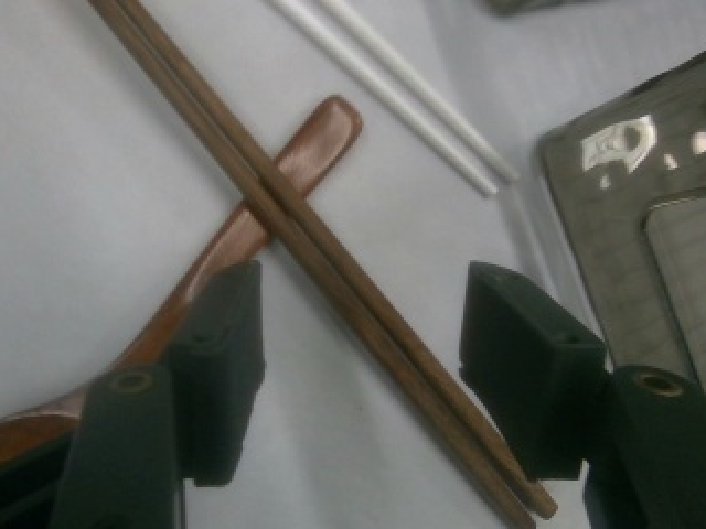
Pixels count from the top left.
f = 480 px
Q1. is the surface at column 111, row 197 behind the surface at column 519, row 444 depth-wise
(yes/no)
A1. yes

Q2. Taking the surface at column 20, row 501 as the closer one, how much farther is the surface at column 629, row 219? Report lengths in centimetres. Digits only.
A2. 9.7

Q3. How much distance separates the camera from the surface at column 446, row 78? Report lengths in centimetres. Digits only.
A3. 17.2

